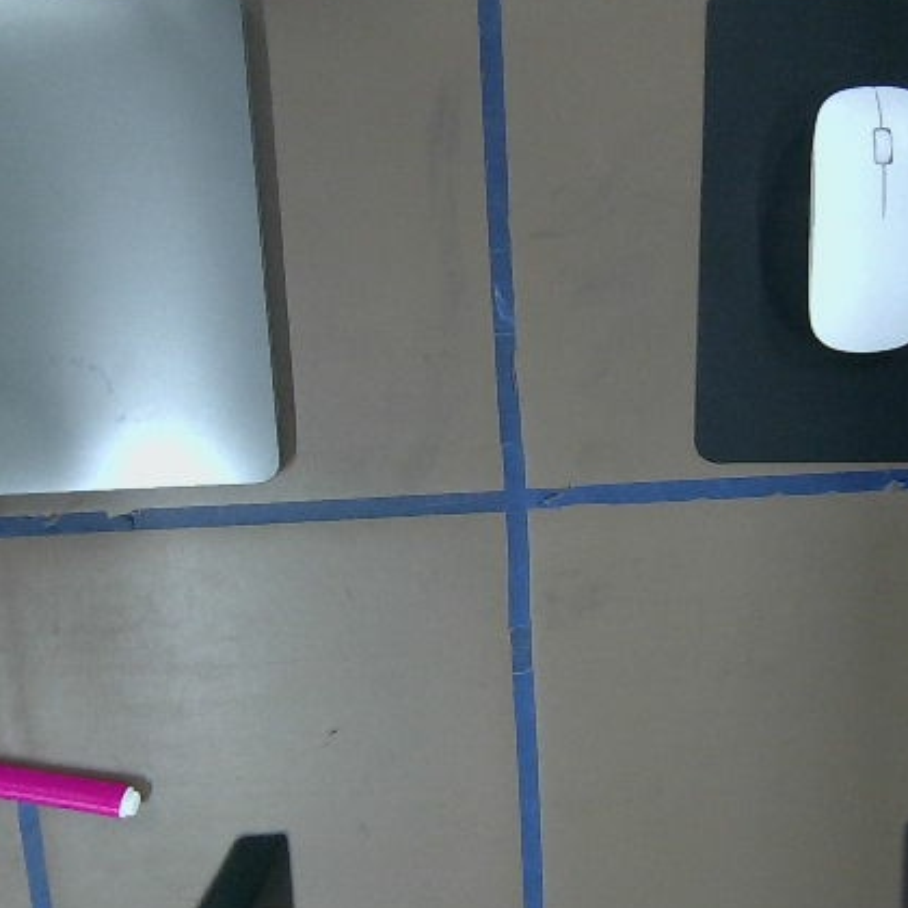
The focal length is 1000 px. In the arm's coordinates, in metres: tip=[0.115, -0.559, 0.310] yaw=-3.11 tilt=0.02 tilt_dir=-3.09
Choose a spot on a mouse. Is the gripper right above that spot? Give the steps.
Mouse: pixel (880, 219)
Going straight down, the gripper lands at: (538, 545)
Gap right in the picture ≈ 0.149 m
Gap up in the picture ≈ 0.142 m
Picture right, in the arm's axes = (cos(yaw), sin(yaw)) = (cos(-3.11), sin(-3.11)) = (-1.000, -0.032)
Picture up, in the arm's axes = (-sin(yaw), cos(yaw)) = (0.032, -1.000)
Move = gap right * picture right + gap up * picture up = 0.149 * (-1.000, -0.032) + 0.142 * (0.032, -1.000) = (-0.144, -0.147) m
Goal = tip + move = (0.115, -0.559) + (-0.144, -0.147) = (-0.029, -0.706) m
Distance to move = sqrt((-0.144)^2 + (-0.147)^2) = 0.206 m
Lined up (within 0.02 m)? 0.206 >= 0.02, so no
